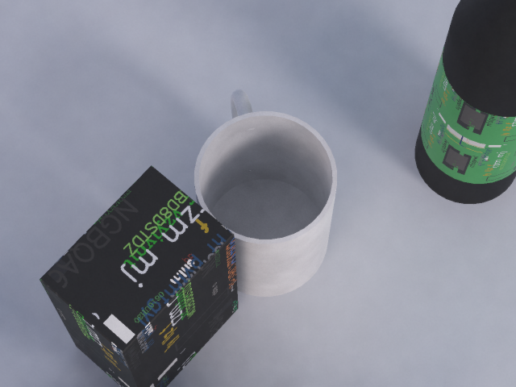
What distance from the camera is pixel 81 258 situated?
0.723m

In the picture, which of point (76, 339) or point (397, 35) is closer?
point (76, 339)

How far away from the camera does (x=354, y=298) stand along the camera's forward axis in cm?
87.7

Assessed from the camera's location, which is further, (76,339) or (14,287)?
(14,287)

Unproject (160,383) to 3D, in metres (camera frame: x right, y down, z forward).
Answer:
(-0.064, 0.125, 0.831)

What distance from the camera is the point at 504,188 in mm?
894

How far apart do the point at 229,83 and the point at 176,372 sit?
8.78 inches

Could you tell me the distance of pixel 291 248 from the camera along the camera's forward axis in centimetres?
79.0

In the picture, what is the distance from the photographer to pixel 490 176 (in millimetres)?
853

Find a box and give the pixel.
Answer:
(146,284)

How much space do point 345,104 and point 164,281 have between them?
0.883 ft

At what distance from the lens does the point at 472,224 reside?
2.942 feet

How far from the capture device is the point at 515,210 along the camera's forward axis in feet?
2.954

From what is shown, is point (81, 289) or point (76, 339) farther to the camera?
point (76, 339)

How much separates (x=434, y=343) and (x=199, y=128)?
0.229m

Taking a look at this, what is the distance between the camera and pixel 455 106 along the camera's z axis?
2.562 feet

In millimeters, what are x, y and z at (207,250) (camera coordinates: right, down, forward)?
(-29, 33, 725)

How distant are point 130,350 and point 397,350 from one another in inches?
8.93
